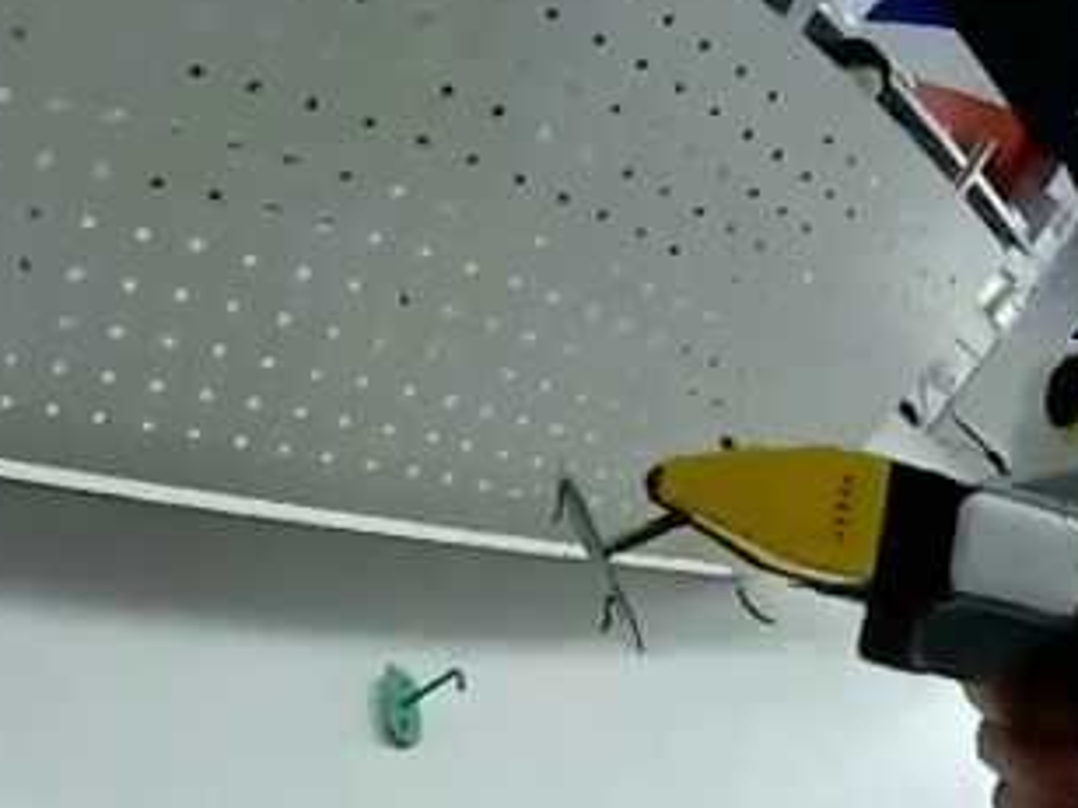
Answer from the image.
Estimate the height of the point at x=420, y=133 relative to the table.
It's 235 mm up.
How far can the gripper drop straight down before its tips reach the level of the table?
The tips are 185 mm up.
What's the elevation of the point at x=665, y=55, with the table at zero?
It's 320 mm up.
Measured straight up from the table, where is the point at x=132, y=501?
It's 0 mm up.
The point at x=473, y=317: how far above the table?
It's 156 mm up.
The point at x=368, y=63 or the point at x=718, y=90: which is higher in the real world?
It's the point at x=718, y=90.
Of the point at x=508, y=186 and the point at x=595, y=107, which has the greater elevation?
The point at x=595, y=107 is higher.
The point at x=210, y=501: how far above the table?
It's 0 mm up.
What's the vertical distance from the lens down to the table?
The camera is at 292 mm.
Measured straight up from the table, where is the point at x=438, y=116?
It's 246 mm up.
